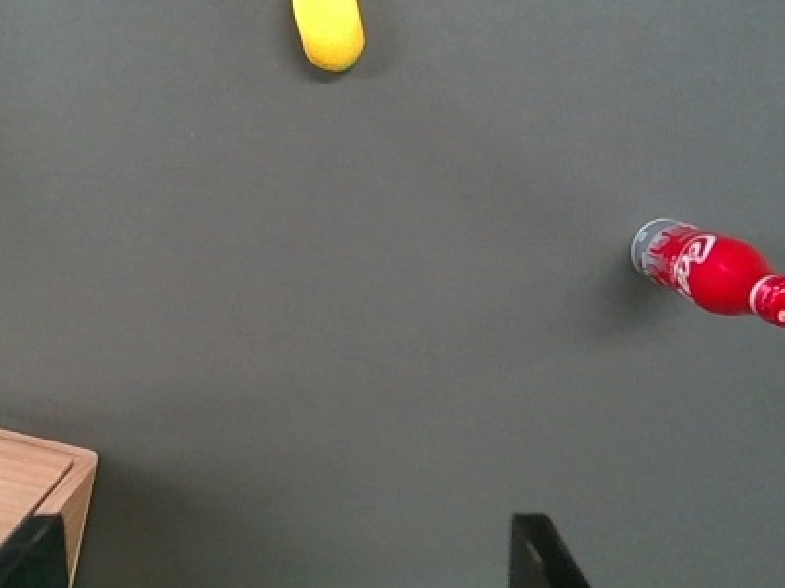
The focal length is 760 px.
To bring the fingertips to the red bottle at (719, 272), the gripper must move 10 inches to the right, 0 inches up and 13 inches forward.
